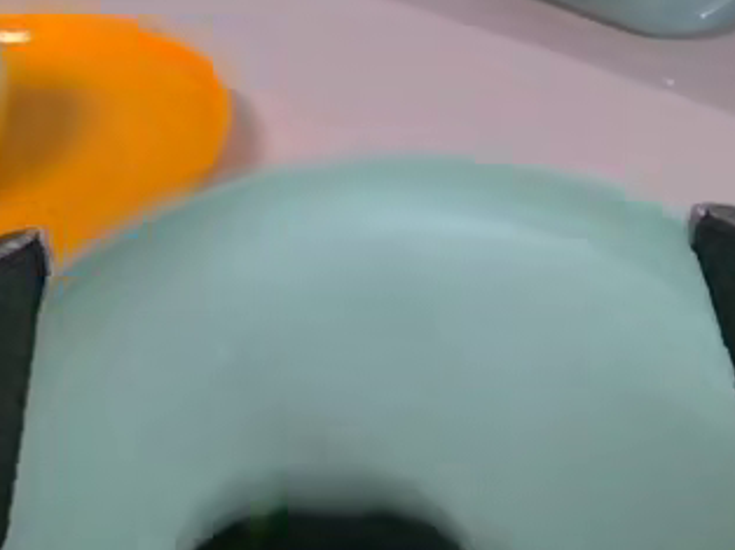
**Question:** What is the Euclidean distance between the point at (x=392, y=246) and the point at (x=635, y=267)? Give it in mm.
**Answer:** approximately 63 millimetres

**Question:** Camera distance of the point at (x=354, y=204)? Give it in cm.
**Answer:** approximately 26.2 centimetres

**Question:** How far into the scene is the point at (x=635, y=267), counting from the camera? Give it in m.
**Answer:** approximately 0.233 metres

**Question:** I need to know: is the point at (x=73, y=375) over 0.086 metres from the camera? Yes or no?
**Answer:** yes

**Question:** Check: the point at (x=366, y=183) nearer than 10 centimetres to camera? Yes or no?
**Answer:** no

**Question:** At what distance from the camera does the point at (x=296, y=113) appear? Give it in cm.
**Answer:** approximately 32.9 centimetres

